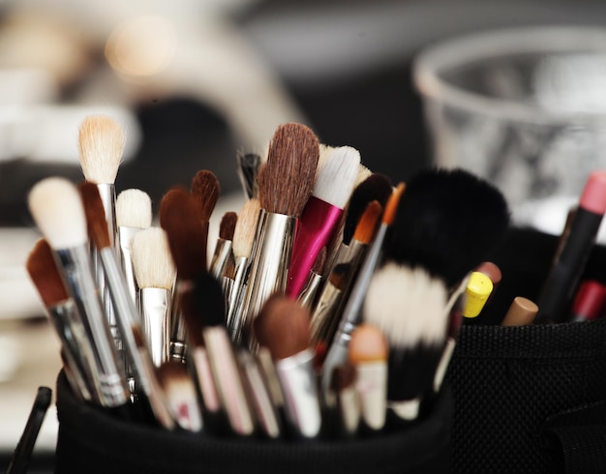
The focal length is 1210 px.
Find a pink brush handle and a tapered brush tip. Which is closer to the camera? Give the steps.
Pink brush handle: at (311, 241), depth ≈ 47.9 cm
Tapered brush tip: at (58, 212), depth ≈ 40.0 cm
Comparison: 40.0 < 47.9
Closer: tapered brush tip
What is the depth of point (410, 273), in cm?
41.8
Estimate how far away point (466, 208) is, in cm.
42.3
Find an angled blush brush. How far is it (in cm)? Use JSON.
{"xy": [78, 276], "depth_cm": 41.3}
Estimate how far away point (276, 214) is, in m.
0.456
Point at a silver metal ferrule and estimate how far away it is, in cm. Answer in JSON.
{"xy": [94, 324], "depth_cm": 41.9}
